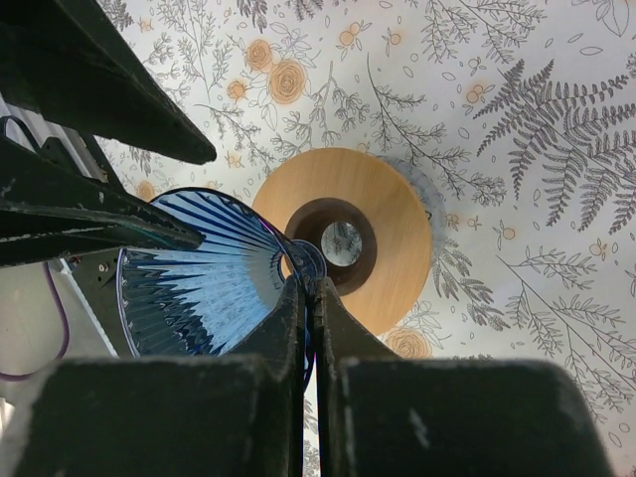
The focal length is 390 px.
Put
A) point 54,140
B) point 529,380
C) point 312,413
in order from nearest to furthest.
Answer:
1. point 529,380
2. point 312,413
3. point 54,140

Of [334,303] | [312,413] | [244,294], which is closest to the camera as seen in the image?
[312,413]

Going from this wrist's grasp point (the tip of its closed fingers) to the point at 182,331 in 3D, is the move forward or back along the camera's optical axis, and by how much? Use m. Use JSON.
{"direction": "forward", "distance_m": 0.028}

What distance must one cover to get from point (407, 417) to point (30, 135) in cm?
62.6

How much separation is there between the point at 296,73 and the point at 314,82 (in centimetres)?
2.1

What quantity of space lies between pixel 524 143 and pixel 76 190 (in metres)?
0.284

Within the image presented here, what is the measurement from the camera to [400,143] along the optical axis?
318mm

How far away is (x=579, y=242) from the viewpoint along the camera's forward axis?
10.71 inches

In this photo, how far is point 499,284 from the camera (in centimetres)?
29.7

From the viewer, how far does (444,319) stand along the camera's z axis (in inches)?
12.51

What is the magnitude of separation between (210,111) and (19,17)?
0.300 m

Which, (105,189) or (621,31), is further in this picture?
(621,31)

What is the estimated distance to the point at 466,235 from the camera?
0.304 metres

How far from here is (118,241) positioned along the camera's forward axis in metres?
0.146

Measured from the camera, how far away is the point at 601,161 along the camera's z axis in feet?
0.859

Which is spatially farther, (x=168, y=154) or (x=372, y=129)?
(x=372, y=129)

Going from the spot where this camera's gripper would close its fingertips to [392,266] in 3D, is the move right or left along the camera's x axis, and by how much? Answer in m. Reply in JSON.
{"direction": "right", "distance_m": 0.045}

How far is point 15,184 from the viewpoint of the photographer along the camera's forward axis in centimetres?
9.1

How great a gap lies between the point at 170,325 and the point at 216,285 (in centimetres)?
2.7

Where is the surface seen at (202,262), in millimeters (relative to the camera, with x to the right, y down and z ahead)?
(-53, 11, 180)

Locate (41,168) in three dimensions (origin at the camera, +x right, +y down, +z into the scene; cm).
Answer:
(-6.9, -1.8, 9.7)

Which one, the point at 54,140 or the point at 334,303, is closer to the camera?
the point at 334,303

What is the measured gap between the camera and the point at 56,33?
109 millimetres

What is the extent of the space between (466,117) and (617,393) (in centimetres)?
22.5

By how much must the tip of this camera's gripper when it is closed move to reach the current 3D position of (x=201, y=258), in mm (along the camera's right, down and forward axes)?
(-51, -9, 30)

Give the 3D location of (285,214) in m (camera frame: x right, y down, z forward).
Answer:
(-0.019, -0.016, 0.247)

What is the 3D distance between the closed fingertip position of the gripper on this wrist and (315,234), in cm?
10.8
